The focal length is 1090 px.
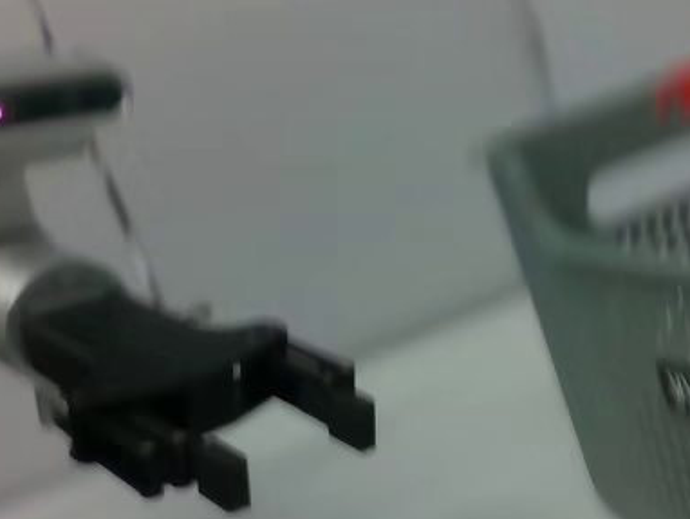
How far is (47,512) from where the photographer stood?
0.876 metres

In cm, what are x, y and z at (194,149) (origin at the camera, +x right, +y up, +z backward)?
(-11.8, 8.6, -87.7)

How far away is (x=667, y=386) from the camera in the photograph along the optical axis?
396 millimetres

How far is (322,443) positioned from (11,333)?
42.6 centimetres

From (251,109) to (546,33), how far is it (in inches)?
9.66

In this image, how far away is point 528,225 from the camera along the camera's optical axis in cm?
47.7

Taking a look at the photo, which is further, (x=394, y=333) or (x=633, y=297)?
(x=394, y=333)

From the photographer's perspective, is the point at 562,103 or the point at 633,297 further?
the point at 562,103

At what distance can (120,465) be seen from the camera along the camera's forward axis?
15.90 inches

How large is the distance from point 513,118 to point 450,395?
24.7 centimetres

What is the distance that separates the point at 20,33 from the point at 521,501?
0.504 metres

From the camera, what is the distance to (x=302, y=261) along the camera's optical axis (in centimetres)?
90.7

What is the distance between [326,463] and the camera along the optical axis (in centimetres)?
79.7

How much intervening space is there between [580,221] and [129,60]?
43.4 centimetres

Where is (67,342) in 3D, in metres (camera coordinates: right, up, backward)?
(-0.106, -0.032, -0.425)

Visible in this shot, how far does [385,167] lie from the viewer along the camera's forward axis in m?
0.915

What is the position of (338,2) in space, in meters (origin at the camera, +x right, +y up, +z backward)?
(-0.004, 0.204, -0.892)

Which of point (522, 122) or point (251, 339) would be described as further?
point (522, 122)

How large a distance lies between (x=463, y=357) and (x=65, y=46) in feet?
1.324

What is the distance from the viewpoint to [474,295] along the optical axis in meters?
0.946

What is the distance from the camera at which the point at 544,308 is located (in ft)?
1.547
